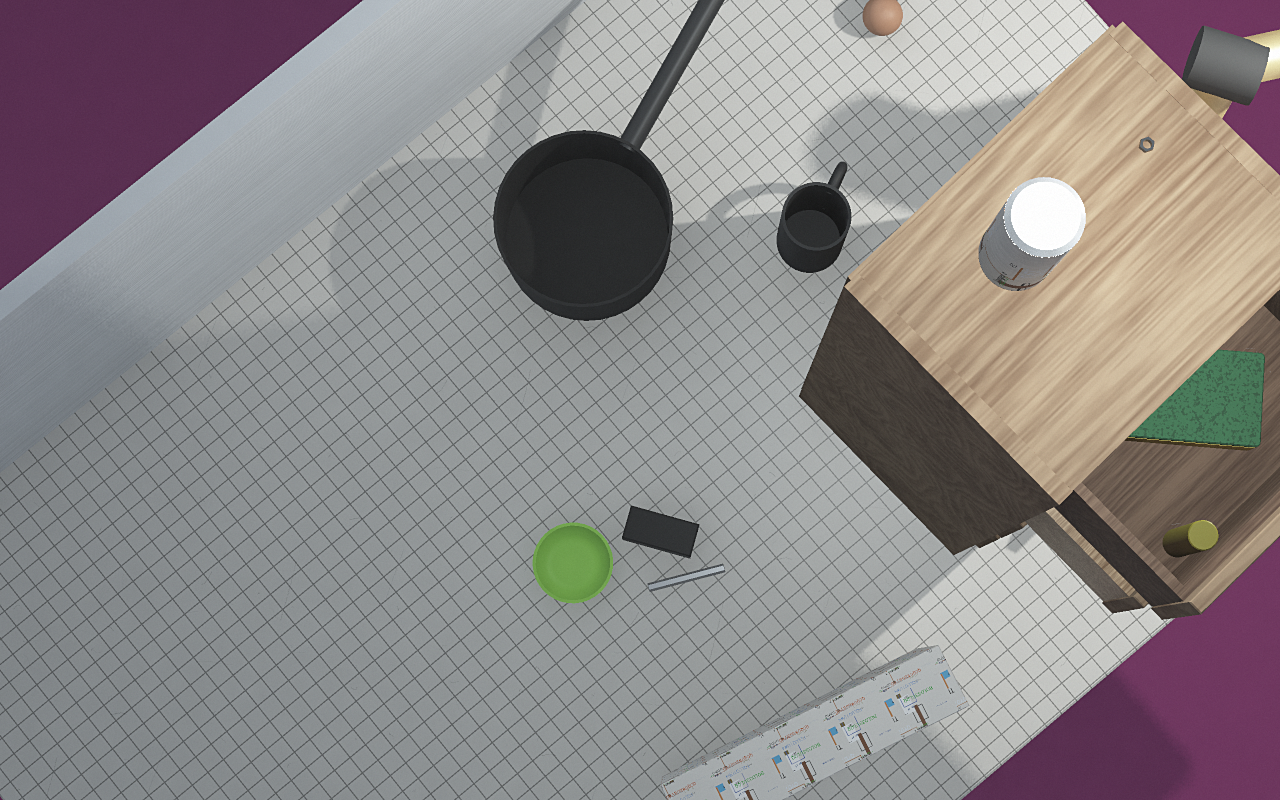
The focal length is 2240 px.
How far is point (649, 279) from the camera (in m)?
2.114
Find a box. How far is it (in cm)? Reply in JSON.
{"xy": [825, 733], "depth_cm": 195.0}
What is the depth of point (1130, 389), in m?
1.574
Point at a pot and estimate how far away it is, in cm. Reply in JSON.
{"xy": [595, 205], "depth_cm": 220.7}
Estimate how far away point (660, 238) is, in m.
2.202
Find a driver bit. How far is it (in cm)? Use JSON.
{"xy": [686, 577], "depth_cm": 215.6}
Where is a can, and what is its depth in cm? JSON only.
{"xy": [1031, 233], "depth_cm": 145.4}
